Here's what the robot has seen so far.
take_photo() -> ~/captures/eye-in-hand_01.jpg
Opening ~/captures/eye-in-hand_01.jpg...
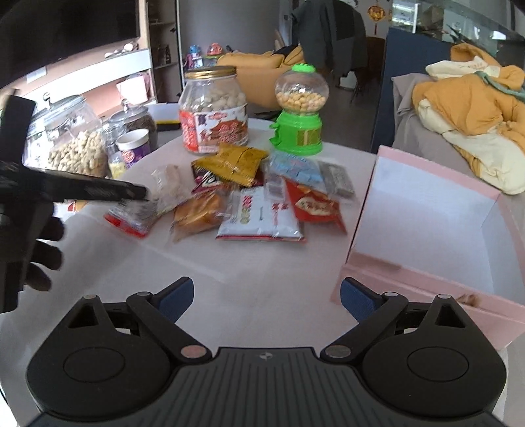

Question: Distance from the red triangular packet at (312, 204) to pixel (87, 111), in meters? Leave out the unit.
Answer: 0.649

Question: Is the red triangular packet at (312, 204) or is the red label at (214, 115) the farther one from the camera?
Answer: red label

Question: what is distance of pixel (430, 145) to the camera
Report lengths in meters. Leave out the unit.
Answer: 0.706

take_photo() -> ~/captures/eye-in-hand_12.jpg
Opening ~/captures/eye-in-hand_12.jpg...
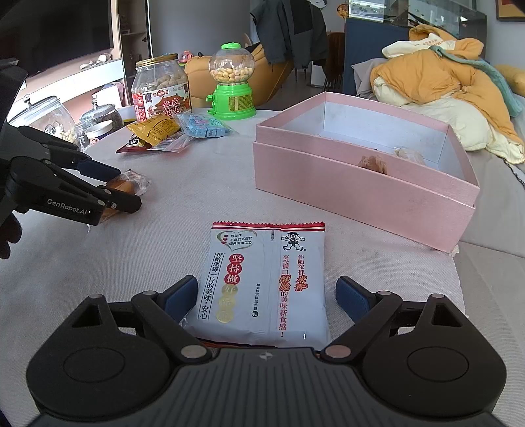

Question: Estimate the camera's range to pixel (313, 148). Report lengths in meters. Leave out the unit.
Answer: 0.189

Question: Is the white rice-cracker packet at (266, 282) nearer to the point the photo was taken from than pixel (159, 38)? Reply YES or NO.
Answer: YES.

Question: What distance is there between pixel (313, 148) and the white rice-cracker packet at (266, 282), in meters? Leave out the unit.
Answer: 0.113

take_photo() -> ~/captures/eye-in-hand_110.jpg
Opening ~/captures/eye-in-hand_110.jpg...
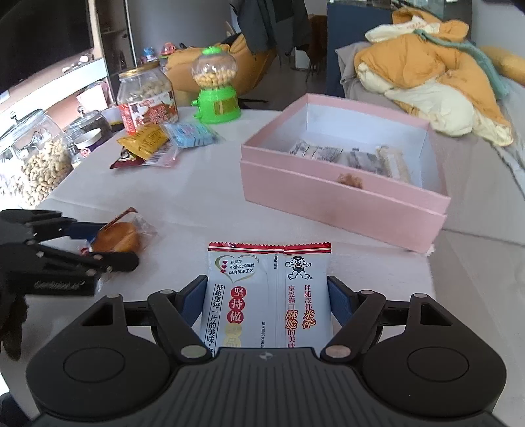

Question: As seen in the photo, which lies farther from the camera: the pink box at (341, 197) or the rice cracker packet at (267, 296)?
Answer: pink box

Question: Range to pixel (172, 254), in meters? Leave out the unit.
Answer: 0.218

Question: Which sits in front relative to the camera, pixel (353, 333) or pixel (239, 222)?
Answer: pixel (353, 333)

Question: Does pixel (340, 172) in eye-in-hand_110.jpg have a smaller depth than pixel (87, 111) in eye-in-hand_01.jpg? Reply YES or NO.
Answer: YES.

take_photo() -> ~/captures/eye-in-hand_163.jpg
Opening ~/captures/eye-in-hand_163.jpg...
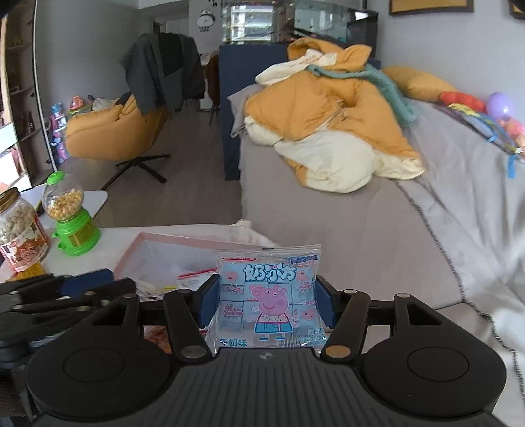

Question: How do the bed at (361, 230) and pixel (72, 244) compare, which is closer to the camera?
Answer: pixel (72, 244)

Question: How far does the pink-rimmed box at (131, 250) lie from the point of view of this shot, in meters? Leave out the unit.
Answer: 0.288

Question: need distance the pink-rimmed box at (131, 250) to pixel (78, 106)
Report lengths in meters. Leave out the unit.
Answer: 3.420

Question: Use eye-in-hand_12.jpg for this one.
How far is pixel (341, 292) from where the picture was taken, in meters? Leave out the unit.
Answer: 0.129

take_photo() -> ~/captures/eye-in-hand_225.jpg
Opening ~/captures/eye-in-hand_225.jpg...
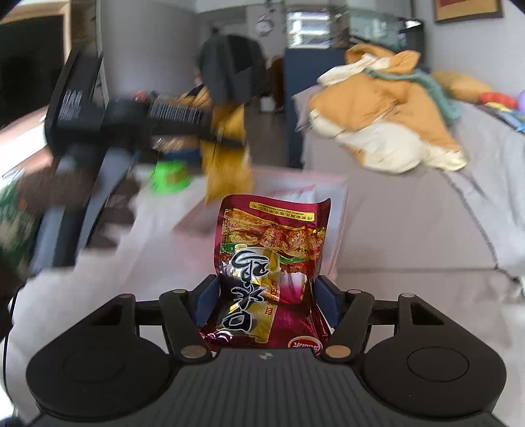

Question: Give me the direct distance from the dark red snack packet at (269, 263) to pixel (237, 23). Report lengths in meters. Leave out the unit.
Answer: 6.008

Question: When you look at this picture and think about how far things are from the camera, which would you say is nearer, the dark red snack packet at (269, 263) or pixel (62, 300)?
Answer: dark red snack packet at (269, 263)

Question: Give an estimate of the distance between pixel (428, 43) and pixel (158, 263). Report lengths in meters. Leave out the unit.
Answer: 1.890

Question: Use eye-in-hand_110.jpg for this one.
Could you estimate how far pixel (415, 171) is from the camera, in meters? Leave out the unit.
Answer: 0.290

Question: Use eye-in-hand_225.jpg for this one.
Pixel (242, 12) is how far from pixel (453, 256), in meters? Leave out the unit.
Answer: 5.659

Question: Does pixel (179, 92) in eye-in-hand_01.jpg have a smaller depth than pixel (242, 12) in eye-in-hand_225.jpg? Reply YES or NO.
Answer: YES.

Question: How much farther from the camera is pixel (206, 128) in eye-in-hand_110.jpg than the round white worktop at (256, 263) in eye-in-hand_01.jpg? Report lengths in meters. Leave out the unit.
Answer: 0.150

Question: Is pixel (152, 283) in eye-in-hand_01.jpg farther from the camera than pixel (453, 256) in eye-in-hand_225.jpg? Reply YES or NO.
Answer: NO.

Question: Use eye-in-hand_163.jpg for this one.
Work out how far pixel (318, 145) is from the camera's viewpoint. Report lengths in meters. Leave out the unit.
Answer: 0.685

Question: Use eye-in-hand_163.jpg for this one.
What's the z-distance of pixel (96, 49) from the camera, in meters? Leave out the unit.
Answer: 2.263

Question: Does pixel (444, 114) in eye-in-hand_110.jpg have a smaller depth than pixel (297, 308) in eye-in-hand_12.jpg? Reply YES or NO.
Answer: NO.

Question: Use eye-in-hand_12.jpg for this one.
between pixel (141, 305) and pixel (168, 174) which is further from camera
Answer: pixel (168, 174)

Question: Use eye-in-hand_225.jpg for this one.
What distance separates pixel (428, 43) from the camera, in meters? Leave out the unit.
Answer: 1.028

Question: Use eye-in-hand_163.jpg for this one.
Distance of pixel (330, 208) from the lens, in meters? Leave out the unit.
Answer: 0.592

